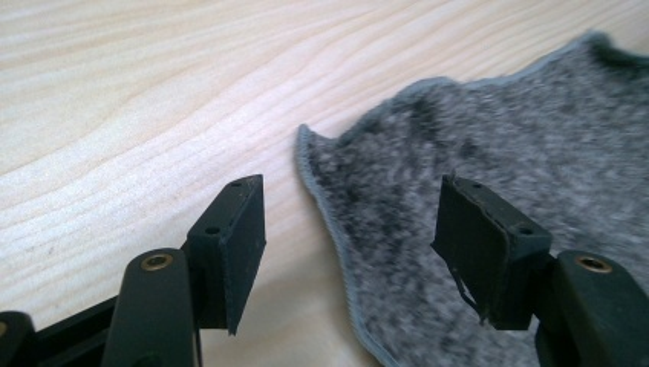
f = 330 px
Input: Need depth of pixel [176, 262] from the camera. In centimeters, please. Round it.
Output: It's about 7 centimeters away.
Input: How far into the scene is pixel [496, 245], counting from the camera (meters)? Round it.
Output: Approximately 0.07 meters.
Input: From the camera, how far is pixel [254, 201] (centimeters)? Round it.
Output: Roughly 9 centimeters.
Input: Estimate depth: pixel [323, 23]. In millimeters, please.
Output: Maybe 197 millimeters.
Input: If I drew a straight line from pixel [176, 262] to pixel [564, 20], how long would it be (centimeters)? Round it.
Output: They're about 33 centimeters apart.
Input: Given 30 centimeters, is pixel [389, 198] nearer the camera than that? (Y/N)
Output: Y
